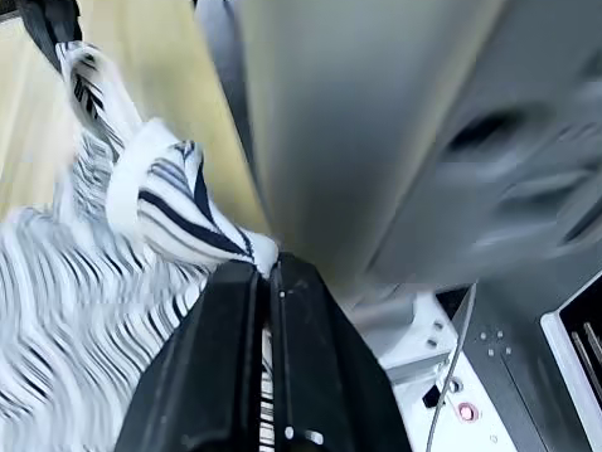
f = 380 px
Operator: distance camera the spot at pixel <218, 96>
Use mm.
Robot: That's 442 mm.
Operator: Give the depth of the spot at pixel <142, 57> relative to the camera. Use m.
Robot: 0.50 m, roughly.
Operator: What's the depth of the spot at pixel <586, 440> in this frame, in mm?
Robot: Around 856 mm.
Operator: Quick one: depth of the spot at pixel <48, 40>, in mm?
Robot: The depth is 267 mm.
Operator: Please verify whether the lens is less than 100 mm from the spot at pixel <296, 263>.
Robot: yes
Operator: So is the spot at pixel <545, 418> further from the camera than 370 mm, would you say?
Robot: yes
